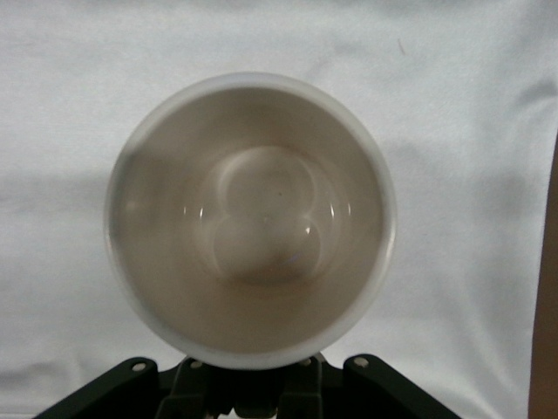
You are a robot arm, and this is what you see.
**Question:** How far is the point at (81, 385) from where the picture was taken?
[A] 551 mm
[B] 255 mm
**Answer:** [B]

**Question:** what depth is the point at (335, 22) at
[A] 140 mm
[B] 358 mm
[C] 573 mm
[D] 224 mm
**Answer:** [D]

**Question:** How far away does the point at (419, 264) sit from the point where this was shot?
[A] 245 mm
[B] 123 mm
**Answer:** [A]

